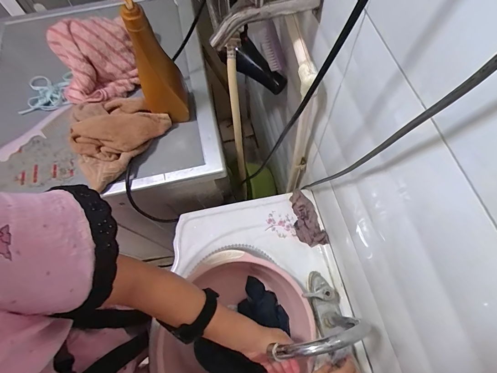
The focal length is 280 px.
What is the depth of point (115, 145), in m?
0.57
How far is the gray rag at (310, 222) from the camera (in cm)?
67.4
